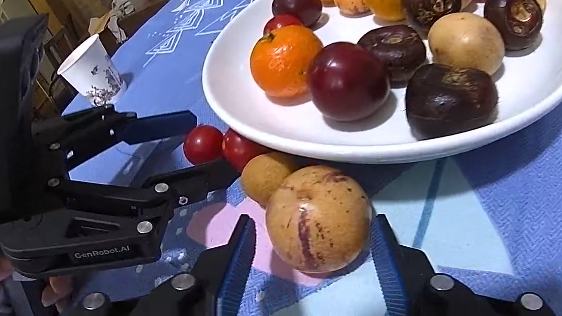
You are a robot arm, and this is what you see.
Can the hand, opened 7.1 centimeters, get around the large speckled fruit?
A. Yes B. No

A. Yes

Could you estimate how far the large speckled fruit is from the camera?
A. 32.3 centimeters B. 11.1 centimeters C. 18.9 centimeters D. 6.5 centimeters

B. 11.1 centimeters

